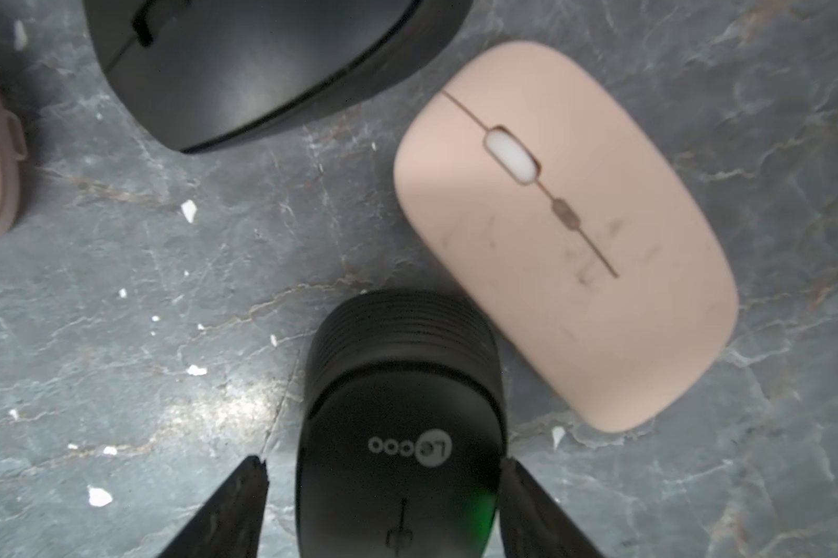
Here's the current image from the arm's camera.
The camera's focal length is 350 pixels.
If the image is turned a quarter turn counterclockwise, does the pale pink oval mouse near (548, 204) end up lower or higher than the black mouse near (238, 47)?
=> Higher
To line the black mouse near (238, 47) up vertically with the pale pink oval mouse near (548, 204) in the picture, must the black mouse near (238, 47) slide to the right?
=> Yes
